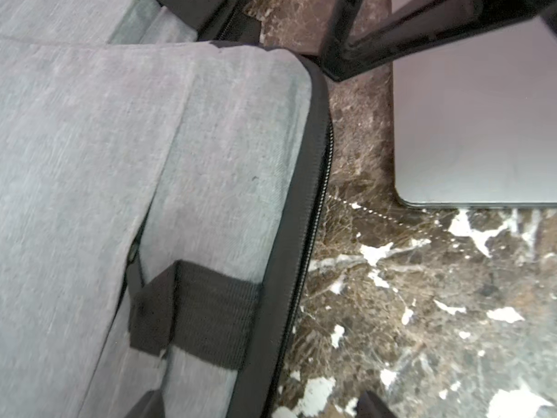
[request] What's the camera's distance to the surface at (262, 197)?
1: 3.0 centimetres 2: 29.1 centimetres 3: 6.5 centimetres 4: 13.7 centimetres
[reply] 4
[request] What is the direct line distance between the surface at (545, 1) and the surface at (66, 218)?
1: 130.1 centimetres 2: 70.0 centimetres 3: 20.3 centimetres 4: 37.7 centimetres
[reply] 3
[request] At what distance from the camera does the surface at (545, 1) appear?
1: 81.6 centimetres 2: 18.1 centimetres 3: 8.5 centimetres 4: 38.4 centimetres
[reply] 3
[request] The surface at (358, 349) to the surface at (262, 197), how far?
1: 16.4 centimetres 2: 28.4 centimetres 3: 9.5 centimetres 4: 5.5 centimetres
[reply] 3
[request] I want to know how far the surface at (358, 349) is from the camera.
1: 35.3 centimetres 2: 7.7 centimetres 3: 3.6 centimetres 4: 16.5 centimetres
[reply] 4
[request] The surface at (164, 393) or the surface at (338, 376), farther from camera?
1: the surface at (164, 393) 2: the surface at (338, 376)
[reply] 2
